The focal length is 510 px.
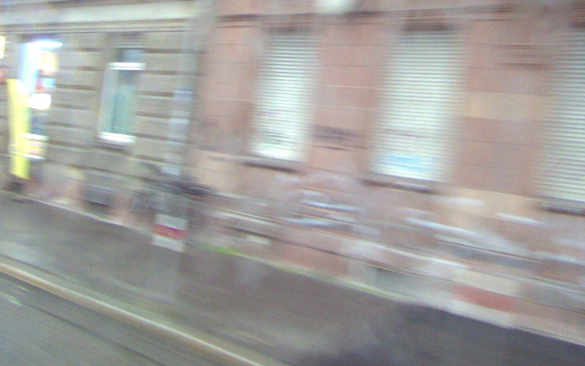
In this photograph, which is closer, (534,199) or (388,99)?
(534,199)

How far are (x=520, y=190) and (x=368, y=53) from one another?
2.60 meters

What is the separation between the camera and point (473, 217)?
6.00m

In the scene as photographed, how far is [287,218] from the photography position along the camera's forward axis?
7.42m

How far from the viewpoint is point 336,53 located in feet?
23.2

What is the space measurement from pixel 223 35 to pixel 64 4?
4.30m

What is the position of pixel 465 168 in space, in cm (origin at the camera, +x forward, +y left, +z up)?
(605, -207, 16)

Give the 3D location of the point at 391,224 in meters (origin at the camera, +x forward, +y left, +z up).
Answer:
(6.59, -1.28, -0.51)

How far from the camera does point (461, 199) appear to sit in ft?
20.0

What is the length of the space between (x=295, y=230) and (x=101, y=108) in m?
5.01

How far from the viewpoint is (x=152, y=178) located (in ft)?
29.0

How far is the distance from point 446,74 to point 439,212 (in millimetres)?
1711

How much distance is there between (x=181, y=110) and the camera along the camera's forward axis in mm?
8331

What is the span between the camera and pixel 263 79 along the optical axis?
806cm

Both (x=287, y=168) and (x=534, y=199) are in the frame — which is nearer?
(x=534, y=199)

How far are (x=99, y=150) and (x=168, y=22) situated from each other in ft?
8.93

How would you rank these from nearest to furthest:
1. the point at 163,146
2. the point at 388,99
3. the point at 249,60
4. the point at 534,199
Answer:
the point at 534,199 < the point at 388,99 < the point at 249,60 < the point at 163,146

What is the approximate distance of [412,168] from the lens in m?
6.71

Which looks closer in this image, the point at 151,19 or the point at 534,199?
the point at 534,199

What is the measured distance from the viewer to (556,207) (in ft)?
18.1

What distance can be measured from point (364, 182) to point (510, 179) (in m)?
1.82

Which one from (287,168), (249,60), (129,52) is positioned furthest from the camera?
(129,52)

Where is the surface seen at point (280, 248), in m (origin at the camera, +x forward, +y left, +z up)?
(7.24, 0.16, -0.88)
